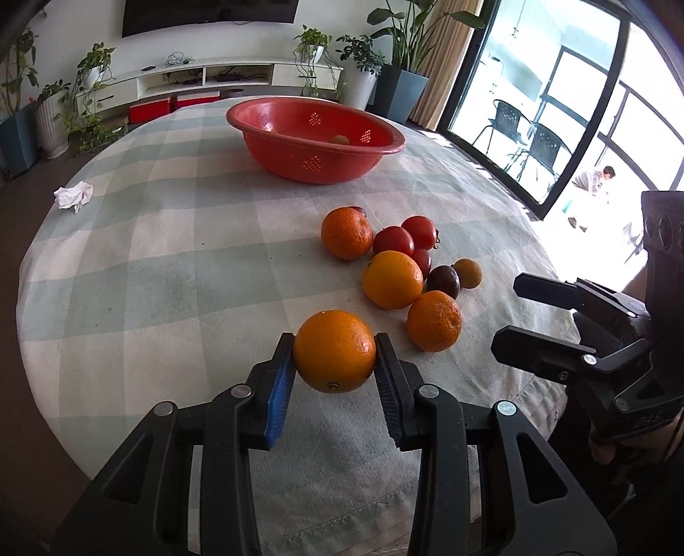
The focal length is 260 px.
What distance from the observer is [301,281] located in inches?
7.04

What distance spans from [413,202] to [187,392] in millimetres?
278

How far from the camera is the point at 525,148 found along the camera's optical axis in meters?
1.771

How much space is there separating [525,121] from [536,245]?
95.35 inches

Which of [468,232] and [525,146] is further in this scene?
[525,146]

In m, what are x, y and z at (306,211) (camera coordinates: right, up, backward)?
(-0.024, 0.055, -0.231)

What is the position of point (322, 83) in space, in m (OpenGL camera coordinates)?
(-0.082, 1.446, -1.632)

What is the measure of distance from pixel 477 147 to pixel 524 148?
558mm

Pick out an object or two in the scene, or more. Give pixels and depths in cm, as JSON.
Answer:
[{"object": "round orange", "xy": [334, 351], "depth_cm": 9.8}, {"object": "table", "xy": [171, 265], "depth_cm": 16.0}]

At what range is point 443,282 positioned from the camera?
182mm

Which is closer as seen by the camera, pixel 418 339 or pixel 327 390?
pixel 327 390

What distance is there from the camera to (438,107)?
207.9 centimetres

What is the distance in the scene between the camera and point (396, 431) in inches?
2.76

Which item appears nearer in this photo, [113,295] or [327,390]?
[327,390]

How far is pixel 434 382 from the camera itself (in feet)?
0.488

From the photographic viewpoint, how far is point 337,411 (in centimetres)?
12.7

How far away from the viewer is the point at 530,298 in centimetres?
16.1

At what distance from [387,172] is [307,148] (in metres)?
0.160
